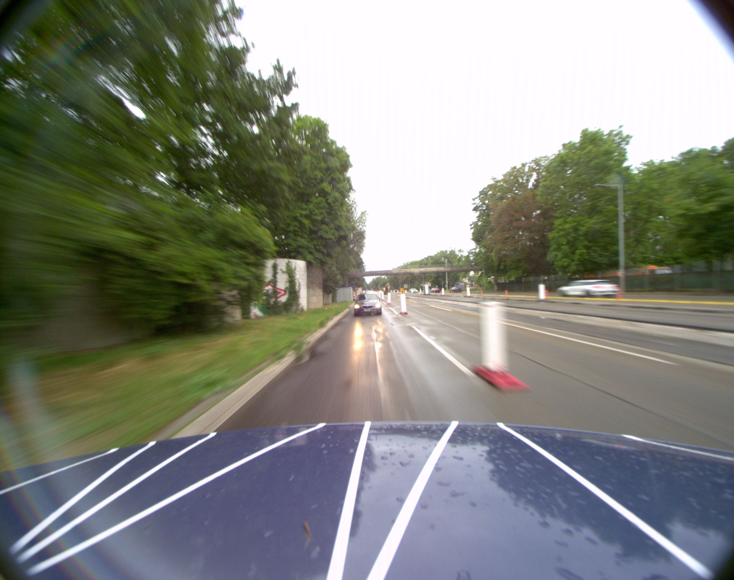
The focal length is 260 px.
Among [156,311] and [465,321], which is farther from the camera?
[465,321]

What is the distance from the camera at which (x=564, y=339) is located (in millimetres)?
7348

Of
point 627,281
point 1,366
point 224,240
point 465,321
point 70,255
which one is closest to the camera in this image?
point 70,255

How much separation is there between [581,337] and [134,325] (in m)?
12.4

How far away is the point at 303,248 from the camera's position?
72.6ft

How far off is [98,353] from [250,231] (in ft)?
16.4

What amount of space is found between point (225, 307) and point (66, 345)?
416cm

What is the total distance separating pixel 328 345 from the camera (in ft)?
26.7

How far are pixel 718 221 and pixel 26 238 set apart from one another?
3361 cm

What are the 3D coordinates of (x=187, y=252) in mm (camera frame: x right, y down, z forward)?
(-4922, -1106, 7005)

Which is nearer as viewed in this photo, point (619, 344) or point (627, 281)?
point (619, 344)

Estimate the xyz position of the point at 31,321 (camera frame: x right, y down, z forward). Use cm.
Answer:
(-517, 44, 395)

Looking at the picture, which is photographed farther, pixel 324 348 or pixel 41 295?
pixel 324 348

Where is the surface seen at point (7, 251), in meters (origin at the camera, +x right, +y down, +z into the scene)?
(-2.97, -0.34, 2.12)

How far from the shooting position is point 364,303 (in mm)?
16053

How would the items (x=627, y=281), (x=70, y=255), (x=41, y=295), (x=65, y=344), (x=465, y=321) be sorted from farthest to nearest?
(x=627, y=281)
(x=465, y=321)
(x=65, y=344)
(x=41, y=295)
(x=70, y=255)

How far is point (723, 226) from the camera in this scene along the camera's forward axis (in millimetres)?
19086

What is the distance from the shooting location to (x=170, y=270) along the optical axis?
21.0 ft

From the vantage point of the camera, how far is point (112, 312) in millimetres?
7195

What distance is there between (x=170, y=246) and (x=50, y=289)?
4342 millimetres

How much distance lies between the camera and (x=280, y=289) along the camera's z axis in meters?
19.3

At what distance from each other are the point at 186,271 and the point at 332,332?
5.58m

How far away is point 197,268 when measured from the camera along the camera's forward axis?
704cm
